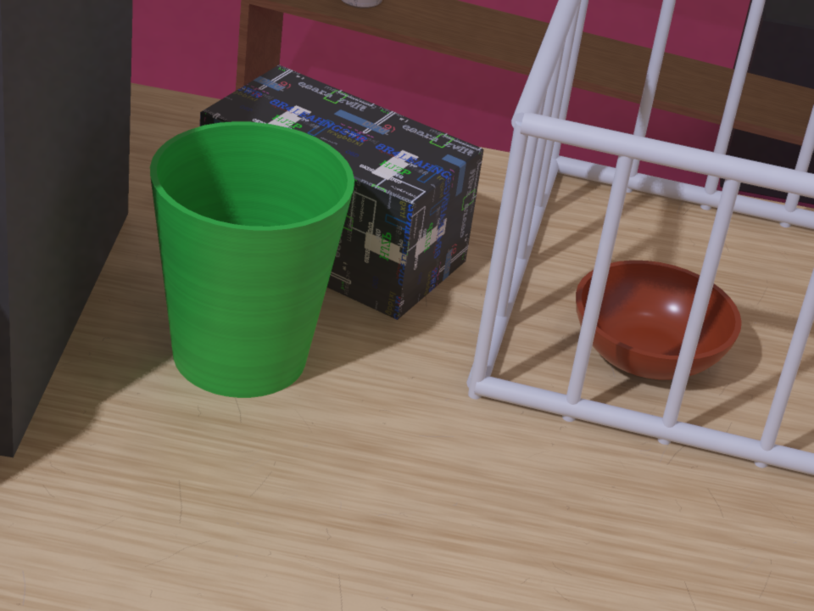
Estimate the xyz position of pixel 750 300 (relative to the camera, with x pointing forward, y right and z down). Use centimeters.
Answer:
(90.1, 18.2, -0.2)

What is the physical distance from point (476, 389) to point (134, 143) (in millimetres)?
275

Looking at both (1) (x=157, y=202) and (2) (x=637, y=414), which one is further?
(2) (x=637, y=414)

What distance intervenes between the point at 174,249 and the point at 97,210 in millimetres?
97

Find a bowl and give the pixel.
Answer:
[656,318]

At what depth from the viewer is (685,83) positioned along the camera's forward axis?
2433mm

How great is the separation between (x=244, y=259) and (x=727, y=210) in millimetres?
206

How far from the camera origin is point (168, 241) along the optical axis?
2.443 feet

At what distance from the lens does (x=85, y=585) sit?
0.682 meters

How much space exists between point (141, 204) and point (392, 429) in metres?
0.215

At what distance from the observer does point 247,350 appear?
766 millimetres

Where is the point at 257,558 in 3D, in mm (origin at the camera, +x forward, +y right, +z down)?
(705, -62, 105)

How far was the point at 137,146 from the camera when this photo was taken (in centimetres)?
95.6

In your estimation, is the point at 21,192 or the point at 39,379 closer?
the point at 21,192

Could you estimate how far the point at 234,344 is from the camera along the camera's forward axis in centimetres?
76.4

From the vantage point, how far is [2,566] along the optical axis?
0.685 m

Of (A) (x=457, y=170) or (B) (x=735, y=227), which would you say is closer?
(A) (x=457, y=170)

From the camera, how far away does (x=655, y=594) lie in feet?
2.345
